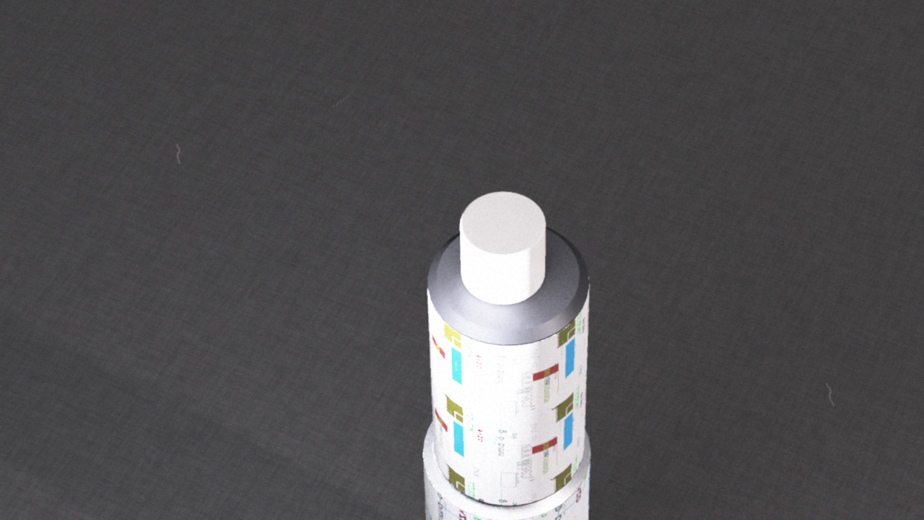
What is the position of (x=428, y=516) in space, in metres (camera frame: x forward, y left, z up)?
(1.251, 0.015, -0.115)

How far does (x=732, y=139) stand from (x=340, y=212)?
0.228 meters

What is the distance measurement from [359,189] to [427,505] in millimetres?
353

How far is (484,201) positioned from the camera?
111.5 cm

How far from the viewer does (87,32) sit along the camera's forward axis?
164.3cm

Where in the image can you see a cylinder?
(502, 248)

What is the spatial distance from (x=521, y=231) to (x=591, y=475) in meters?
0.355

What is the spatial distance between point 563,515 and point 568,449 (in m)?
0.044

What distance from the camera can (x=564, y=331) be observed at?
3.677 feet

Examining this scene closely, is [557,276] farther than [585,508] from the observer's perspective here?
No

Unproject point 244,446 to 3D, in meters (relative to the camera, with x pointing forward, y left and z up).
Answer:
(1.450, 0.114, -0.097)

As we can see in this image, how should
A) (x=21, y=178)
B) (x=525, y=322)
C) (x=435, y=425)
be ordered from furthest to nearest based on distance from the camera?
(x=21, y=178) > (x=435, y=425) > (x=525, y=322)

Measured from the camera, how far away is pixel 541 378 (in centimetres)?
113.5

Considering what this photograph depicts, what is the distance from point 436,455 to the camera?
1213 millimetres

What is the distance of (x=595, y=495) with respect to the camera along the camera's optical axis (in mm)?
1427

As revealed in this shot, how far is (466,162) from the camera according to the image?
61.93 inches

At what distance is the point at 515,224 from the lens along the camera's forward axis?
3.631 feet

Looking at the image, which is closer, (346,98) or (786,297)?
(786,297)
